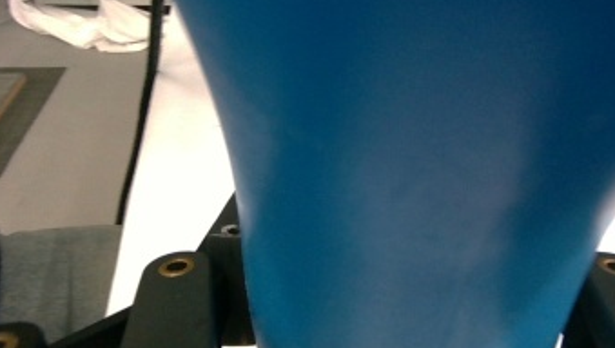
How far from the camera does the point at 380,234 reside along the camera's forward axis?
5.2 cm

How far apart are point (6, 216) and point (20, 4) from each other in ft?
3.74

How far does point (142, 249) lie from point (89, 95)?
4.711 ft

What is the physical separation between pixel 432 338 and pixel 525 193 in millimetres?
30

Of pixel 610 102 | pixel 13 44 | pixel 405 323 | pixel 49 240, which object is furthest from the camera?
pixel 13 44

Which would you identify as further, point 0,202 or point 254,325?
point 0,202

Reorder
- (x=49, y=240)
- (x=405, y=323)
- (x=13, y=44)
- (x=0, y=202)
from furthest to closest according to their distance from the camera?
(x=13, y=44) → (x=0, y=202) → (x=49, y=240) → (x=405, y=323)

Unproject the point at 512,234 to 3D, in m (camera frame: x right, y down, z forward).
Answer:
(0.027, 0.008, 0.050)

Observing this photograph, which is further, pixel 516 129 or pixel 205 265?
pixel 205 265

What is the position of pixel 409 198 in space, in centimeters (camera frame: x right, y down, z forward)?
(1.3, 0.3, 4.8)

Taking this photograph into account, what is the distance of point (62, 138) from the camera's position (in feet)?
4.33

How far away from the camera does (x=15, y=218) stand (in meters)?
1.10

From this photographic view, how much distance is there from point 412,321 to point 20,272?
452 millimetres

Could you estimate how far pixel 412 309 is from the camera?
0.195 ft

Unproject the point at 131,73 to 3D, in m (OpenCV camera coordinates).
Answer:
(-0.686, -0.396, 1.595)

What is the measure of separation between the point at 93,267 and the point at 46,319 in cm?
7.7

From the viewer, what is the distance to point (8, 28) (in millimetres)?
1804

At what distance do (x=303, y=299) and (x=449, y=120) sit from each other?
0.125 ft

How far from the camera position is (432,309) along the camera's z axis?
0.193 feet

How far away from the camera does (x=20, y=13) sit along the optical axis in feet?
5.78

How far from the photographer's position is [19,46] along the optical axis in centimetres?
170.5

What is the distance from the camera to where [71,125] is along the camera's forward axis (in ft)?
4.47

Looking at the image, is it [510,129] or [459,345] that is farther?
[459,345]
